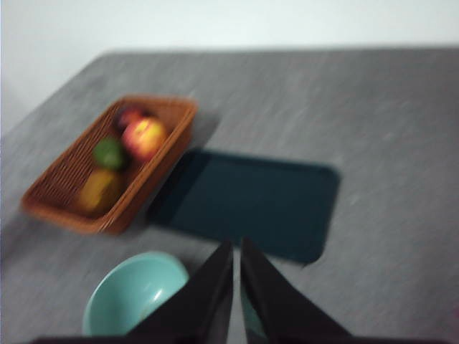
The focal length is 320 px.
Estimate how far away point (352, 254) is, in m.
0.389
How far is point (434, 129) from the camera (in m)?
0.485
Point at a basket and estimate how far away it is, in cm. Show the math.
Pixel: (48, 200)
Edge pixels: (61, 225), (181, 98)
Span in the image = √((181 - 61)² + (225 - 98)²) = 175 px
Physical span ≈ 28.6 cm
Depth = focal length · physical span / span in the image = 320 · 28.6 / 175 = 52.3 cm
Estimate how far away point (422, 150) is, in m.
0.466
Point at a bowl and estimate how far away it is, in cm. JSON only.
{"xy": [148, 277], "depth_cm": 40.5}
